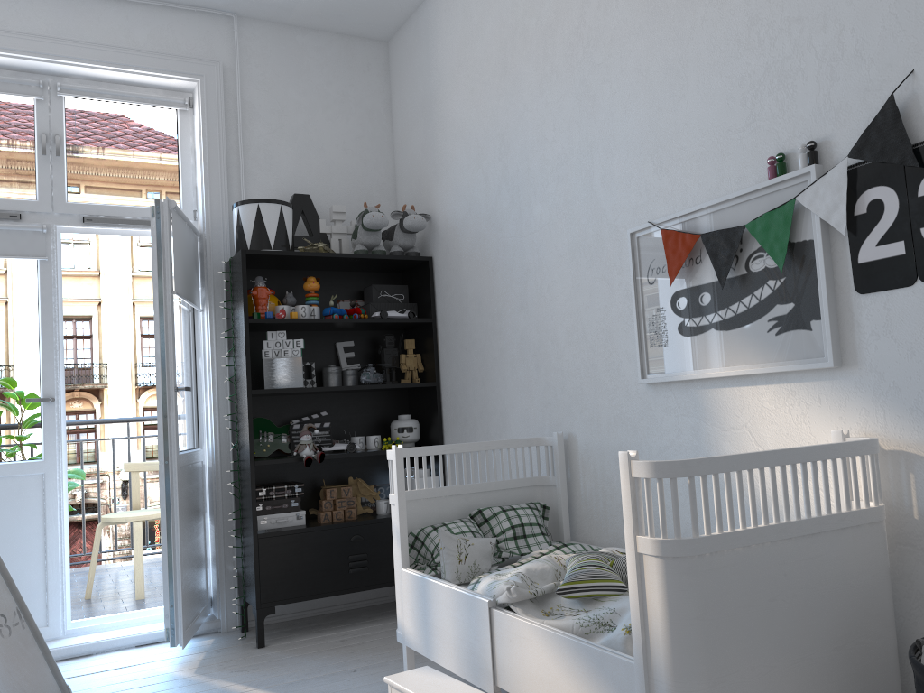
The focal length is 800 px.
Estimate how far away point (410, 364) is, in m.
3.876
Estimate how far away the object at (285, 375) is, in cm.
357.5
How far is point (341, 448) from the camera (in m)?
3.637
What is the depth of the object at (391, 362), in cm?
392.3
